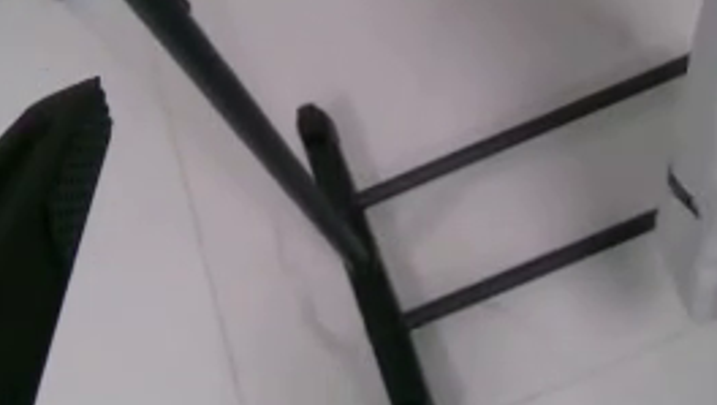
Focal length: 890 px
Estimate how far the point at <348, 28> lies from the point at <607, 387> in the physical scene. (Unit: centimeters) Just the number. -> 49.5
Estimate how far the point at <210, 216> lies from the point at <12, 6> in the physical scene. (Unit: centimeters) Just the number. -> 47.0
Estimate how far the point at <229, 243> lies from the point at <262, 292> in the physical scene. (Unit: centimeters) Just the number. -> 7.0
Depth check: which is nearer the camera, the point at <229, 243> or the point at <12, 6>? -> point at <229, 243>
